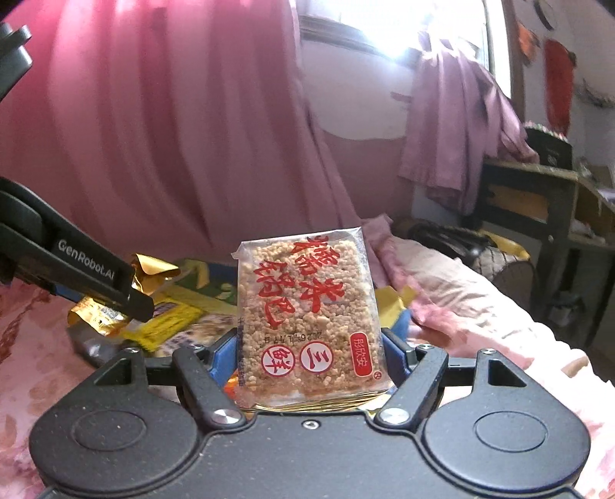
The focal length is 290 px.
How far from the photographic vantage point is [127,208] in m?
0.48

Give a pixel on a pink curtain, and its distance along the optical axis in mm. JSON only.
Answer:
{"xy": [161, 127], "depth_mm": 478}

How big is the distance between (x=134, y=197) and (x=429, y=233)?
25.16 inches

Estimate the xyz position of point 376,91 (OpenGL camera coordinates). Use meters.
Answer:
(0.170, 0.452, -0.640)

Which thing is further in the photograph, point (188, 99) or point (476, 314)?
point (188, 99)

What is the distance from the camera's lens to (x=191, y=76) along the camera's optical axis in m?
0.43

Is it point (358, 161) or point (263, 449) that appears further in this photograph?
point (358, 161)

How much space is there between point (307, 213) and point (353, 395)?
0.49 metres

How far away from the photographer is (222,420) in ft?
0.18

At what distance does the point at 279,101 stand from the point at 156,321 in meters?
0.46

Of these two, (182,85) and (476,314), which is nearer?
(476,314)

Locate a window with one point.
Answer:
(403, 27)

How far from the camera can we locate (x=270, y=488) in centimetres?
3.7

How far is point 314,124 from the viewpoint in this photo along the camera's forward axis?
1.662 feet

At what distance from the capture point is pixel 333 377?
4.57 inches

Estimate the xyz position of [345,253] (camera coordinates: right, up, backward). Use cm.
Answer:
(1.8, 0.6, -15.3)

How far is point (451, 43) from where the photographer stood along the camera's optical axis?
0.60 meters

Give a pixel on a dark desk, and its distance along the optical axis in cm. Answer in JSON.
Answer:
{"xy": [538, 192], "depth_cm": 54.5}

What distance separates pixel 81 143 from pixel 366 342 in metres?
0.59

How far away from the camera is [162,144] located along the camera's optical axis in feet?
1.61
